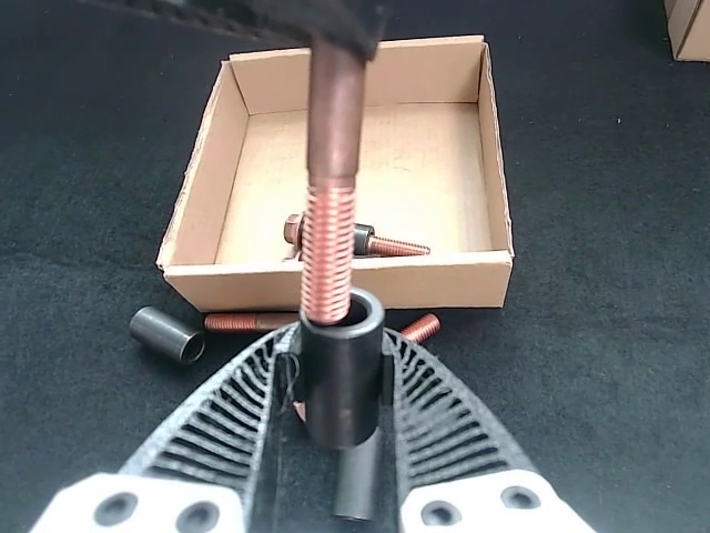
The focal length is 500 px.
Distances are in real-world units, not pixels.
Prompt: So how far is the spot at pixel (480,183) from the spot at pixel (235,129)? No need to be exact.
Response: About 154 mm.

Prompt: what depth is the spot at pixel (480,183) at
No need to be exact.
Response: About 285 mm.

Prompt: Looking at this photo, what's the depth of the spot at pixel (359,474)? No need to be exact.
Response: About 207 mm.

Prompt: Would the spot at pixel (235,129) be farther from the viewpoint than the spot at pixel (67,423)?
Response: Yes.

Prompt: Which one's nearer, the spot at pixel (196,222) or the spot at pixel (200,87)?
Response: The spot at pixel (196,222).

